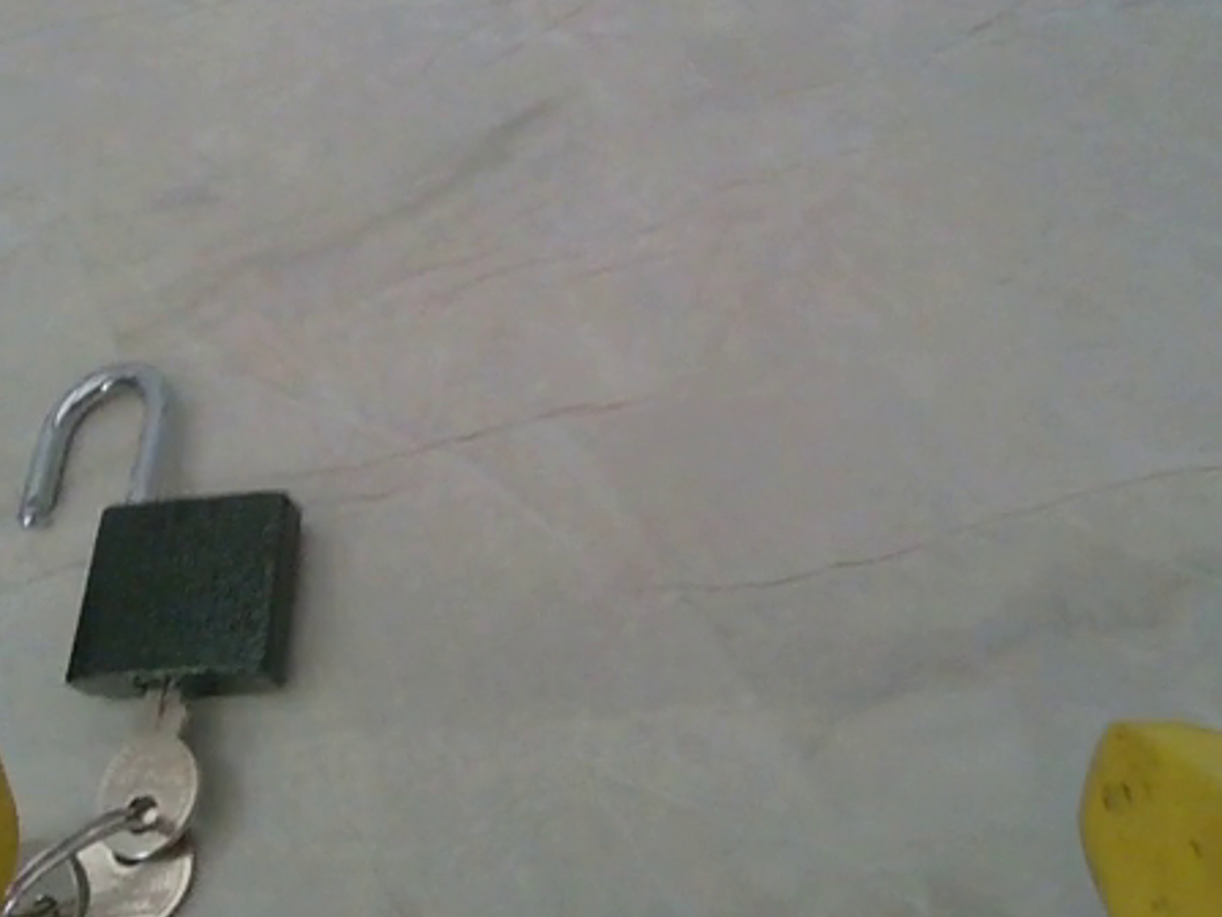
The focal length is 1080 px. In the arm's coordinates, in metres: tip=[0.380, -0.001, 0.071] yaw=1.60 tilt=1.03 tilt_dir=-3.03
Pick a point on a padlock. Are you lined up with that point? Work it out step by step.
Padlock: at (189, 593)
Where the gripper would land if lowered vertically: (602, 876)
Gap right in the picture ≈ -0.058 m
Gap up in the picture ≈ 0.038 m
Picture right, in the arm's axes = (cos(yaw), sin(yaw)) = (cos(1.60), sin(1.60)) = (-0.029, 1.000)
Picture up, in the arm's axes = (-sin(yaw), cos(yaw)) = (-1.000, -0.029)
Move = gap right * picture right + gap up * picture up = -0.058 * (-0.029, 1.000) + 0.038 * (-1.000, -0.029) = (-0.036, -0.059) m
Goal = tip + move = (0.380, -0.001) + (-0.036, -0.059) = (0.344, -0.060) m
Distance to move = sqrt((-0.036)^2 + (-0.059)^2) = 0.069 m
Lined up (within 0.02 m)? 0.069 >= 0.02, so no
